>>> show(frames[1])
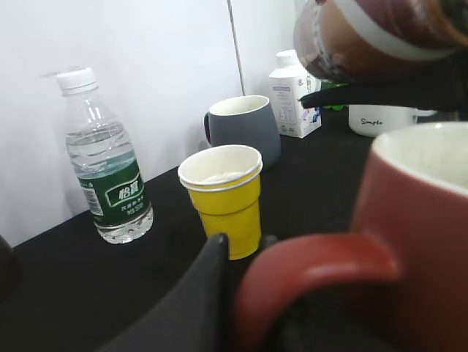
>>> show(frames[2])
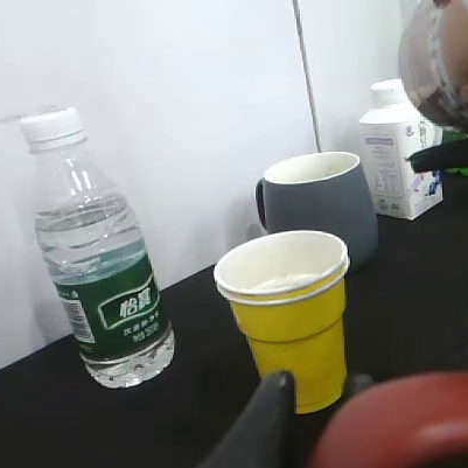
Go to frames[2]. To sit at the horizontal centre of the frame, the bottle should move right.
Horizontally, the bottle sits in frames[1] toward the left.
